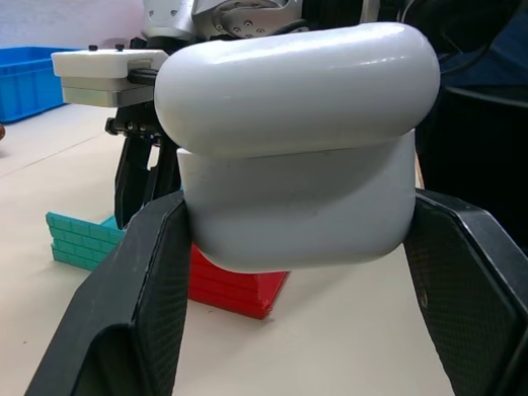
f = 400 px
For the white case at (299, 143), the width is 4.9 centimeters.
The white case at (299, 143) lies at roughly 7.6 centimeters from the camera.
